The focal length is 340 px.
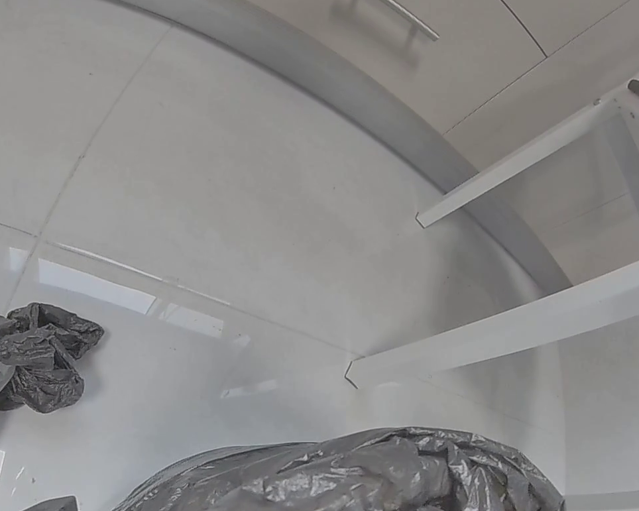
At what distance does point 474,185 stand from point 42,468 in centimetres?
67.8

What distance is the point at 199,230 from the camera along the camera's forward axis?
1.176 ft

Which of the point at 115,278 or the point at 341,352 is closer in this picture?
the point at 115,278

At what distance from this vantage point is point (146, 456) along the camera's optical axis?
0.225 metres

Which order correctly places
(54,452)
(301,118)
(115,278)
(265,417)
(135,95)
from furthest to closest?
(301,118) > (135,95) > (265,417) > (115,278) > (54,452)

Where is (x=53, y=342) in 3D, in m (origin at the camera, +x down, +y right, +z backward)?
(0.052, -0.178, -0.180)

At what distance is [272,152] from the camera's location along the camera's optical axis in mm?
491

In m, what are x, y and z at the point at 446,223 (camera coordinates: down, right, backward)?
(-0.072, 0.269, -0.747)

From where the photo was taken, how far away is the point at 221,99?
481 mm

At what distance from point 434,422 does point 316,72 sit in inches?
23.75

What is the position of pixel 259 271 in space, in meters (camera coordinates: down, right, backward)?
(0.017, -0.067, -0.385)

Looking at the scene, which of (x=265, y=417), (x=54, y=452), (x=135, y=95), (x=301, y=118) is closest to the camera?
(x=54, y=452)

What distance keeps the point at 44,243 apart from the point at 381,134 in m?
0.629

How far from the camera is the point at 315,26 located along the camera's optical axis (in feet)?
1.592

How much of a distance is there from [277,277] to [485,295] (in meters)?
0.539

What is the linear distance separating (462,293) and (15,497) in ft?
2.408

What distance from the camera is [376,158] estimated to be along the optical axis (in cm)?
67.2

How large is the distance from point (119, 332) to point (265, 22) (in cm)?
51.5

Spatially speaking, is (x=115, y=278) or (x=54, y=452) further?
(x=115, y=278)

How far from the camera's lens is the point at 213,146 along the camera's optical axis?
429 mm

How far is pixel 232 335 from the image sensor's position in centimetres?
32.9

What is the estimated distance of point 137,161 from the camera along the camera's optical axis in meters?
0.349

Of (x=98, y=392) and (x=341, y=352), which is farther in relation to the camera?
(x=341, y=352)
